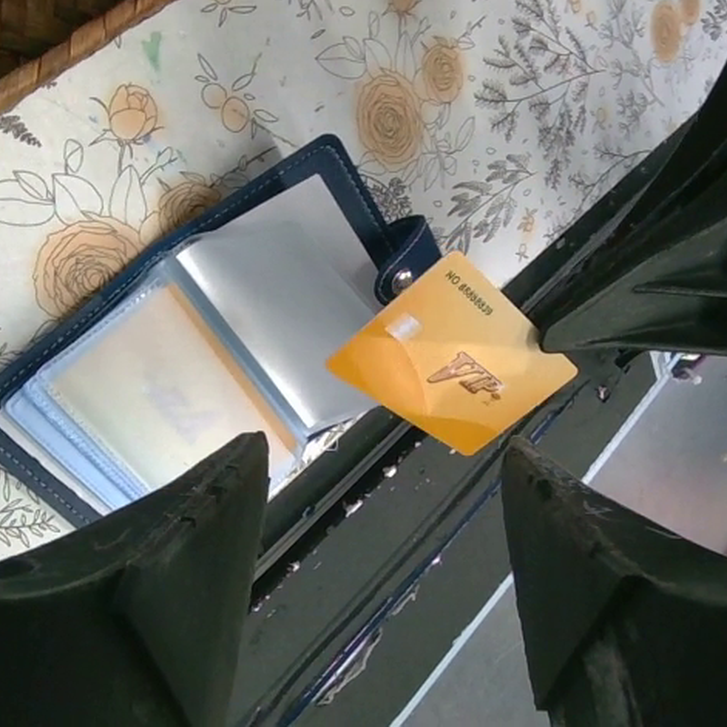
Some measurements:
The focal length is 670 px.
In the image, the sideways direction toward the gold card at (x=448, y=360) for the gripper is right.
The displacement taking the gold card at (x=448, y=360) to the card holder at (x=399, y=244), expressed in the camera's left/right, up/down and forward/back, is 1.6 centimetres left, 4.3 centimetres up and 3.3 centimetres forward.
